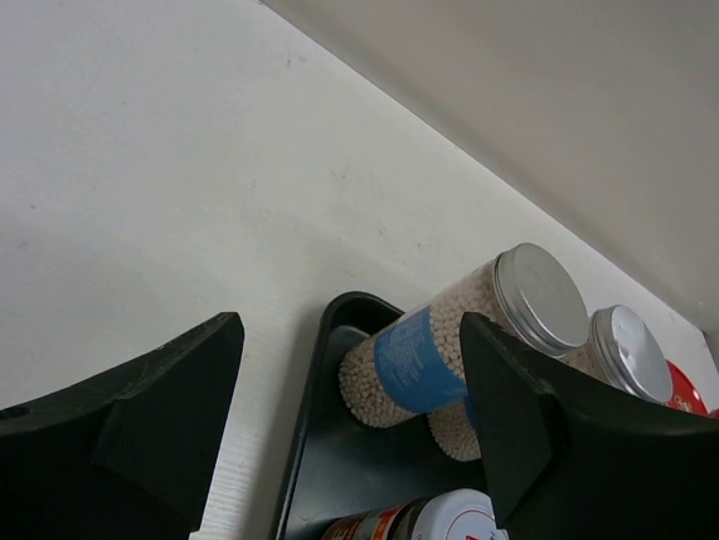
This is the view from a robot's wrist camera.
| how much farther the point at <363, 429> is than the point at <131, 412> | 23.7 cm. |
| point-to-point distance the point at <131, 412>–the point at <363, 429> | 25.3 cm. |
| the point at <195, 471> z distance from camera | 11.1 cm. |
